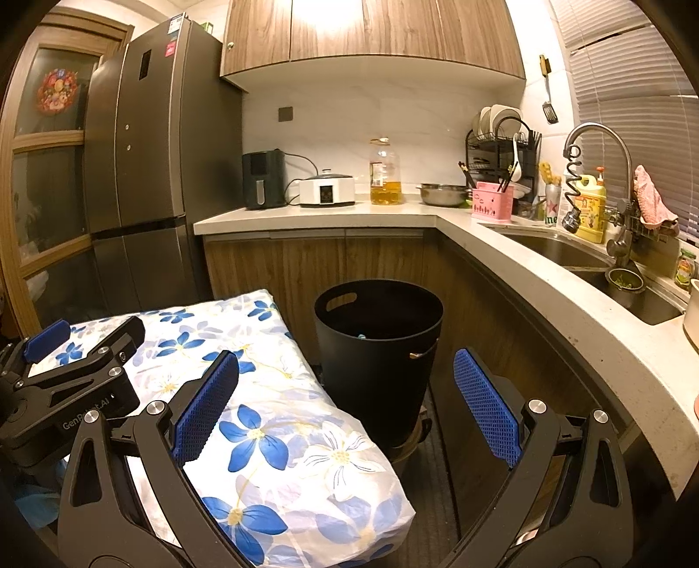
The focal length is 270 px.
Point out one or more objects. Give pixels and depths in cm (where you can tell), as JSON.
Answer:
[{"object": "sink", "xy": [581, 258]}, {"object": "counter", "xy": [546, 280], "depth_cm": 29.8}, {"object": "dark fridge", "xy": [162, 175], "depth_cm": 77.6}, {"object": "black round bin", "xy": [378, 350], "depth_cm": 34.7}, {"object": "cloth-covered table", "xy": [262, 420], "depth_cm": 29.3}, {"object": "small bluish scrap", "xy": [361, 337]}]

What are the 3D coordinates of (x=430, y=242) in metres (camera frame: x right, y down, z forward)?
(0.314, -0.132, 0.957)

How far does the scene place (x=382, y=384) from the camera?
0.38 meters

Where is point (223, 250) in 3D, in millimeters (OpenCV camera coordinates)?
(-510, -114, 1014)

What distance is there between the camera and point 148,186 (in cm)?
78.9

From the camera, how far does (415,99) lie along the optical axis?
1214 mm

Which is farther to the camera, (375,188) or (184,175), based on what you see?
(375,188)

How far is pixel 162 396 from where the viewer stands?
297mm

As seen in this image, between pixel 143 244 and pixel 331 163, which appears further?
pixel 331 163

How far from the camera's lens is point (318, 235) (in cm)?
97.2

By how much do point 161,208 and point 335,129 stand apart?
0.98 metres

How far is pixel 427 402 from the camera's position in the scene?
1.01 metres

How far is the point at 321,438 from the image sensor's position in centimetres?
27.7

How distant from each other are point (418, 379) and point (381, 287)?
8.30 inches

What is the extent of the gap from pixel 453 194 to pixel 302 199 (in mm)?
719

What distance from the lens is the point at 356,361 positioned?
364 millimetres

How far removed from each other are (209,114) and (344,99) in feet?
2.40

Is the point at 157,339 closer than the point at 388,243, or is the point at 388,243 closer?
the point at 157,339
